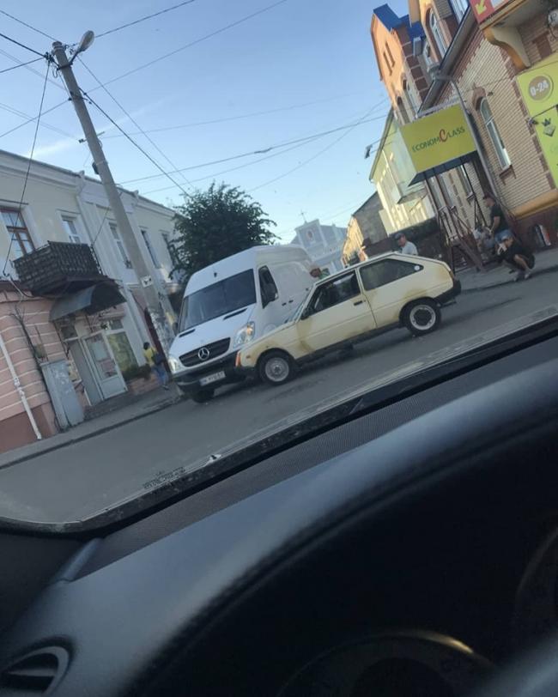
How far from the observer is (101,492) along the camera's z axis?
3125 millimetres

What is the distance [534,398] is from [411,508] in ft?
1.70

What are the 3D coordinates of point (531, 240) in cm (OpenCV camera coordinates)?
(664, -283, 1566)

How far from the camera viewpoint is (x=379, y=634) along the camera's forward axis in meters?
1.54

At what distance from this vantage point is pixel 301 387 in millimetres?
7285

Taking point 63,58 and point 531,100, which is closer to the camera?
point 63,58

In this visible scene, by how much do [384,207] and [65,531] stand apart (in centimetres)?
5099

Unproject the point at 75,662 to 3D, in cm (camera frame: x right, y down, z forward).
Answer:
(-48, 74, 140)

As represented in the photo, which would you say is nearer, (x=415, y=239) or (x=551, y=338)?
(x=551, y=338)

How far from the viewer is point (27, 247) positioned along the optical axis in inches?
713

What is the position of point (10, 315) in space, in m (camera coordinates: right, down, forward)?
(-6.90, -0.85, 15.32)

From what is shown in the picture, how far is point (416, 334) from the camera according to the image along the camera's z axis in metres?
7.48

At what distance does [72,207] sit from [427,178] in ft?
42.0

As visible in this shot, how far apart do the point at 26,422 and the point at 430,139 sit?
1542 cm

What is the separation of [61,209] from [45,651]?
21039 mm

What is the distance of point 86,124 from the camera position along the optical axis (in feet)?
47.8

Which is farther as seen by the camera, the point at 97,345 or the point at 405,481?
the point at 97,345

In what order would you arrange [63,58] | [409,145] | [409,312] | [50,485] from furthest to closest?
[409,145]
[63,58]
[409,312]
[50,485]

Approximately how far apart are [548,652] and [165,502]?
48.4 inches

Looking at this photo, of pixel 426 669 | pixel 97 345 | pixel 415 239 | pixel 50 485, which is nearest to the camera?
pixel 426 669

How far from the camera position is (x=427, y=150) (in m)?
17.5

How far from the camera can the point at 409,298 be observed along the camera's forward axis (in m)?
8.14

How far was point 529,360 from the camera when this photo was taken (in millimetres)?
2027
